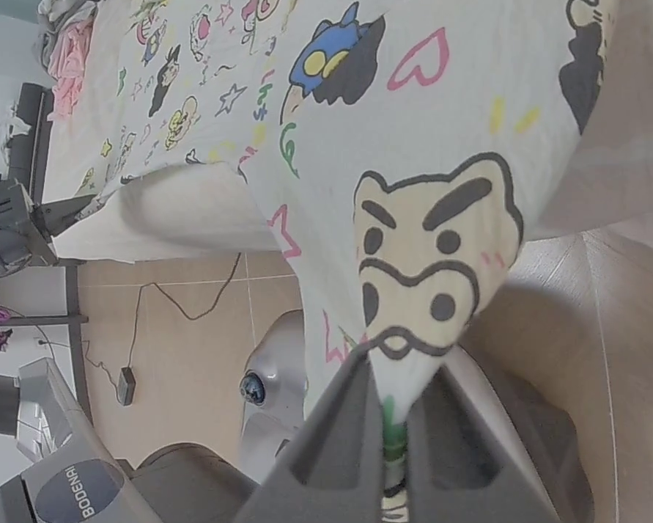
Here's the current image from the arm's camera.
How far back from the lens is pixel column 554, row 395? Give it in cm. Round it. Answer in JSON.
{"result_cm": 51}
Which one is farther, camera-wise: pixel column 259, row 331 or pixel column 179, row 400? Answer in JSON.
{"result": "pixel column 179, row 400"}
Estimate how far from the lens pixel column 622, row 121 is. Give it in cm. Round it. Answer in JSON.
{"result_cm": 12}
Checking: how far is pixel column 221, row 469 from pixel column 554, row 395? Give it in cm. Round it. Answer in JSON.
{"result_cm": 45}
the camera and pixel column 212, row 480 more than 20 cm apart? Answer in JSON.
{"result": true}
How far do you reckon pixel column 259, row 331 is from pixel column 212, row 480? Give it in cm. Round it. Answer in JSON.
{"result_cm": 65}
